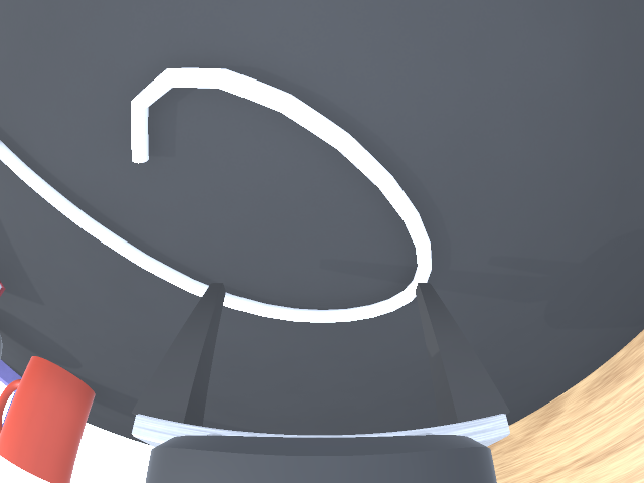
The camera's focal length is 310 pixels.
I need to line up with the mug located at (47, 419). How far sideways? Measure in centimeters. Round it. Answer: left: 24 cm
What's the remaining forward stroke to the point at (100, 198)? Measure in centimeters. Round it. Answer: approx. 2 cm
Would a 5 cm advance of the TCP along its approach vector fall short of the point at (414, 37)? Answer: nope
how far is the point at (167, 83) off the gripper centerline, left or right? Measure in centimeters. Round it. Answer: left: 4 cm
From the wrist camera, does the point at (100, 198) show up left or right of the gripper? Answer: left
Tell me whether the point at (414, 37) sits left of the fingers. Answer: nope
